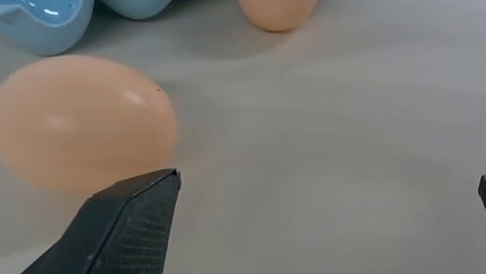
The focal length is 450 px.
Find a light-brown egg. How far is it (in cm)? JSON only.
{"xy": [81, 123], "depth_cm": 11.5}
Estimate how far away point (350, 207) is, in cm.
13.6
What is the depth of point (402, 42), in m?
0.22
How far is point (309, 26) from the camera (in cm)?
22.6
